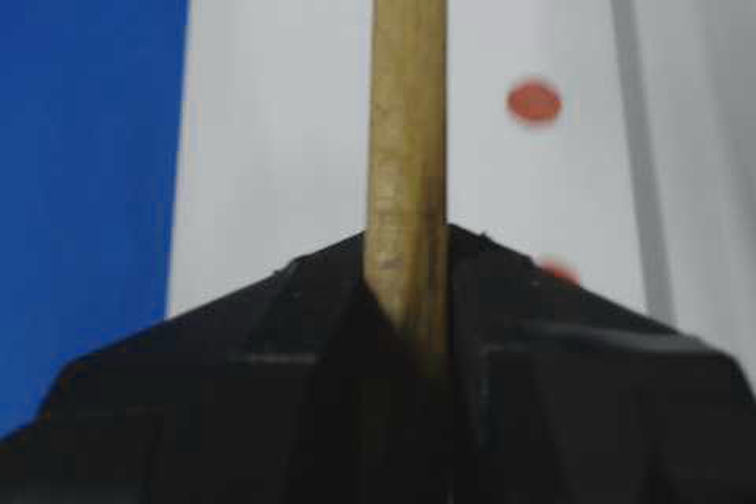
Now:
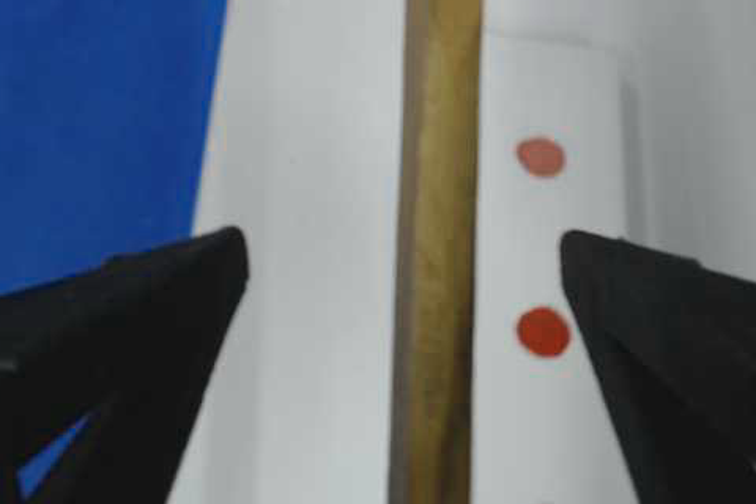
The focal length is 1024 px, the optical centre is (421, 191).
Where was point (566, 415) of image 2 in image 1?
[561, 175]
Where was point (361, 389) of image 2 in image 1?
[362, 178]
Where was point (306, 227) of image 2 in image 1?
[296, 34]
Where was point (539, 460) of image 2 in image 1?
[537, 218]
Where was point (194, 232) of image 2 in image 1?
[188, 48]
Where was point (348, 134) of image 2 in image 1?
out of view
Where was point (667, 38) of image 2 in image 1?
out of view
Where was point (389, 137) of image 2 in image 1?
out of view
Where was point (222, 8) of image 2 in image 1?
out of view
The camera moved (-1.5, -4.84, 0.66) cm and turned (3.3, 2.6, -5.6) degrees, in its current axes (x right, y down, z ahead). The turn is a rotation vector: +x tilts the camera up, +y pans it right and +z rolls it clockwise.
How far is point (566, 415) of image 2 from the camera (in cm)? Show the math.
Same point in image 1: (561, 175)
Lens distortion: small
With the camera's turn undone = (561, 175) rotated by (-3.3, -2.6, 5.6) degrees = (512, 245)
Parallax in y = 245 - 415 = -170 px
Pixels from centre = 245 - 191 = 54 px
Depth = (focal length × move down - pixels from centre × move ahead) / parallax = (1024 × (-4.84) - 54 × 0.66) / (-170) = (-4956.16 - 35.64) / (-170) = -4991.8 / (-170) = 29.4 cm
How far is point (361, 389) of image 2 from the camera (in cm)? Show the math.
Same point in image 1: (362, 178)
Lens distortion: small
With the camera's turn undone = (362, 178) rotated by (-3.3, -2.6, 5.6) degrees = (314, 229)
Parallax in y = 229 - 389 = -160 px
Pixels from centre = 229 - 191 = 38 px
Depth = (focal length × move down - pixels from centre × move ahead) / parallax = (1024 × (-4.84) - 38 × 0.66) / (-160) = (-4956.16 - 25.08) / (-160) = -4981.24 / (-160) = 31.1 cm
